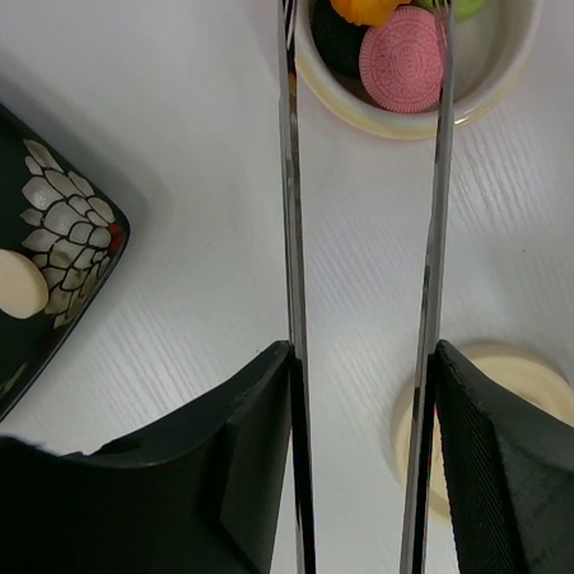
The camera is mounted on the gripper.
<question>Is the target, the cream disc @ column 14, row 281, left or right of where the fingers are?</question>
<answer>left</answer>
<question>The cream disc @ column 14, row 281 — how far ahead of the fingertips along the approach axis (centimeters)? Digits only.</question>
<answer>8.4</answer>
